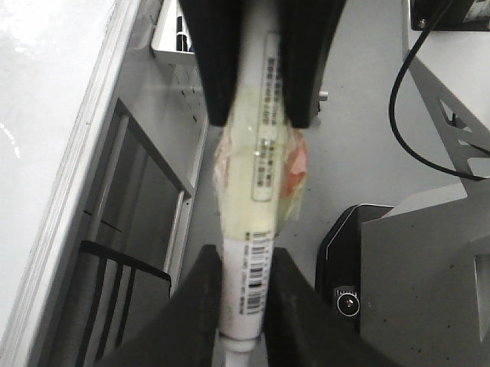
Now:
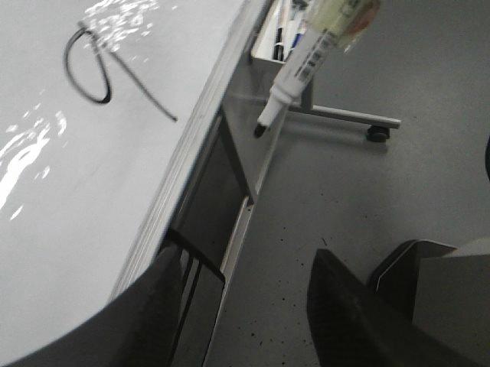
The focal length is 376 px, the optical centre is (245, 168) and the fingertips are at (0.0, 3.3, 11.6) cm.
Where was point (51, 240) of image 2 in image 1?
out of view
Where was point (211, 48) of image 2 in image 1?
[88, 49]
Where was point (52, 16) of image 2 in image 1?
out of view
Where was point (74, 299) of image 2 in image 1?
out of view
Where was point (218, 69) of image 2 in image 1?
[99, 72]
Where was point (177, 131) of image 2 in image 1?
[60, 142]
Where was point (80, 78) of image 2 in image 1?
out of view
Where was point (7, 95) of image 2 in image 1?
out of view
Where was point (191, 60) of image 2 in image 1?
[64, 65]
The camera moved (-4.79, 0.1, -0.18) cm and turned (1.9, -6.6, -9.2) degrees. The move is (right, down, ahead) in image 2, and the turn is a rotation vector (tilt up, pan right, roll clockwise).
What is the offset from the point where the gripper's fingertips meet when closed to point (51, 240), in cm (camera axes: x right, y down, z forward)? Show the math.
Match in image 1: out of view, so can't triangulate
Depth ≈ 24.0 cm
Right of the camera ≈ -12.2 cm
Down from the camera ≈ 4.6 cm
Offset = (right, down, depth) - fingertips = (-12.2, 4.6, 24.0) - (0.0, 3.3, 11.6) = (-12.2, 1.3, 12.4) cm
Between the fingers? no
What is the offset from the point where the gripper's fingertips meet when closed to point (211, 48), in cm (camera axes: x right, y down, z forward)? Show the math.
Match in image 1: (88, 49)
Lens distortion: small
Without the rotation = (88, 49) rotated by (-1.9, 6.6, 9.2) degrees = (157, 48)
Disparity in x = 157 - 211 = -54 px
Pixels from centre = 157 - 245 = -88 px
Depth = (focal length · move right - pixels from centre · move ahead) / disparity = (376 · (-4.79) - (-88) · (-0.18)) / (-54) = (-1801.04 - 15.84) / (-54) = -1816.88 / (-54) = 33.6 cm
Right of the camera = (x - centre x) · depth / focal length = (211 - 245) · 33.6 / 376 = -3.0 cm
Down from the camera = (y - centre y) · depth / focal length = (48 - 168) · 33.6 / 376 = -10.7 cm
Offset = (right, down, depth) - fingertips = (-3.0, -10.7, 33.6) - (0.0, 3.3, 11.6) = (-3.0, -14.0, 22.0) cm
Between the fingers? no
